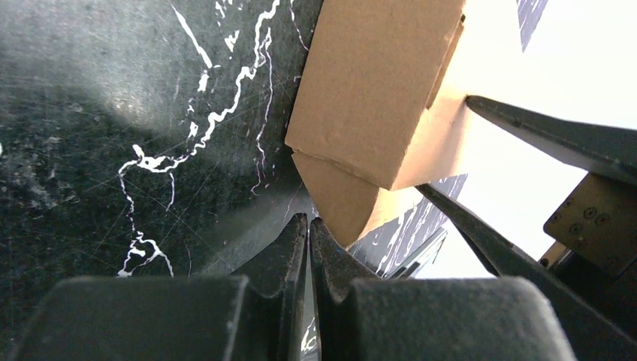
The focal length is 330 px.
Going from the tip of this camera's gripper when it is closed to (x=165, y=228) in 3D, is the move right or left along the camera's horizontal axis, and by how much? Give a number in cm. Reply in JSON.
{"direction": "left", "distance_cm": 4.7}

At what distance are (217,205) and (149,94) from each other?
50mm

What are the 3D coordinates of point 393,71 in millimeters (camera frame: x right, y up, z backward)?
(27, 38, -110)

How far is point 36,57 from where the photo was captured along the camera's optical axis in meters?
0.064

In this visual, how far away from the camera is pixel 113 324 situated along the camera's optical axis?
3.1 centimetres

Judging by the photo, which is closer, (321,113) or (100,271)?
(100,271)

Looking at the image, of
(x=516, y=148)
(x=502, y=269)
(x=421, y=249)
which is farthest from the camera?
(x=516, y=148)

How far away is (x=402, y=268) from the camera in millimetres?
523

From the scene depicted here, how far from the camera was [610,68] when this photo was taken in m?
0.548

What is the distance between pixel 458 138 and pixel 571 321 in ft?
0.305

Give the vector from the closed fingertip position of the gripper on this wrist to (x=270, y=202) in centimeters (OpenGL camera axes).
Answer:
(-1.7, 0.9, -0.1)

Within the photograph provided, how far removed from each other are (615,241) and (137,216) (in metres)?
0.194

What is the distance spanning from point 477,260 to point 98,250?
79.0 cm

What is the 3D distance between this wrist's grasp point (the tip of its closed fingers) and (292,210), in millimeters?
21

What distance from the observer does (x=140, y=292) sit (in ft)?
0.107

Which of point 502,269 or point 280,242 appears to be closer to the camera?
point 280,242

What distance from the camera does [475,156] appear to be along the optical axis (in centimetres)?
24.0

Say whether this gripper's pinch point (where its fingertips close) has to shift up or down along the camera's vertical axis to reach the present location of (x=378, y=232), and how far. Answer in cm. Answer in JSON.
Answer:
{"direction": "down", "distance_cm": 2.9}

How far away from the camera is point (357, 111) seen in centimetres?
11.8

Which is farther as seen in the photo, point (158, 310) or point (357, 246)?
point (357, 246)

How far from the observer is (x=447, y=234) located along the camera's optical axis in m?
0.762

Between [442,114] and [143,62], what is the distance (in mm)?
104

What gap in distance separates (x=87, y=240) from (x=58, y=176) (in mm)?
21

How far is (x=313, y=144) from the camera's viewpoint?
129 millimetres

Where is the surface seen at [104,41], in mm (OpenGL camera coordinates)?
(-47, 32, -72)

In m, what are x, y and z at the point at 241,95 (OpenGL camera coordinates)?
(-0.024, 0.030, -0.110)

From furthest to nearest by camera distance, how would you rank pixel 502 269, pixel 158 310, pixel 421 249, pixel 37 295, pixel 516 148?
pixel 516 148 > pixel 421 249 > pixel 502 269 > pixel 37 295 > pixel 158 310
